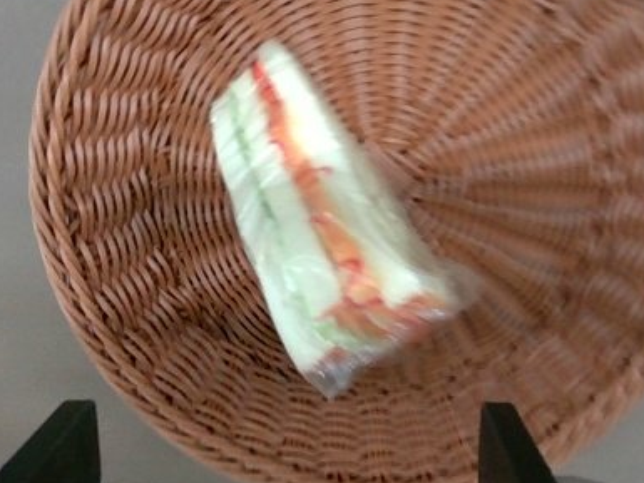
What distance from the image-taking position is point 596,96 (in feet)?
0.950

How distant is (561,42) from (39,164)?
0.235m

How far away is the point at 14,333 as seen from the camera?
1.174ft

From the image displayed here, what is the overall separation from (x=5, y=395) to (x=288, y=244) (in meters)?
0.233

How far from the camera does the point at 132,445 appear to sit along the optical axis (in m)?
0.370

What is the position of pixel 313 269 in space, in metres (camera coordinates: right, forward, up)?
(-0.003, 0.213, -0.009)

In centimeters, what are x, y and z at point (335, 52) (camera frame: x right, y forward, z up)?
(0.6, 29.5, 8.7)

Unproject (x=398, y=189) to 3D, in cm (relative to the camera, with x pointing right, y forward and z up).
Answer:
(3.7, 30.6, 2.5)

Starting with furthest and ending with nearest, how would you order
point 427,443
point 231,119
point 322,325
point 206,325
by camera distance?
point 206,325, point 427,443, point 231,119, point 322,325

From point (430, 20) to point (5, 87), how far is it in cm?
21.2

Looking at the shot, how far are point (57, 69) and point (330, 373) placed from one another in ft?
0.552

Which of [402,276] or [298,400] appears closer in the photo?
[402,276]

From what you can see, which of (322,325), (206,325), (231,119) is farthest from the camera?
(206,325)

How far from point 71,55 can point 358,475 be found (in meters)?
0.223

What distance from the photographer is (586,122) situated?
0.293 metres

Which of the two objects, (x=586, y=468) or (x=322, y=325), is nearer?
(x=322, y=325)

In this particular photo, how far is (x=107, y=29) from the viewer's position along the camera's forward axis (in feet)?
0.874

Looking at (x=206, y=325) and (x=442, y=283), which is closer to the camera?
(x=442, y=283)

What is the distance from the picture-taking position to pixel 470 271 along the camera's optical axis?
31.6cm

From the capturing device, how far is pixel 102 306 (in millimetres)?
296

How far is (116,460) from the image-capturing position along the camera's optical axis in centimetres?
37.3

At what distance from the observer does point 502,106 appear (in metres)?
0.295

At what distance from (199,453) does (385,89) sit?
18.7 cm
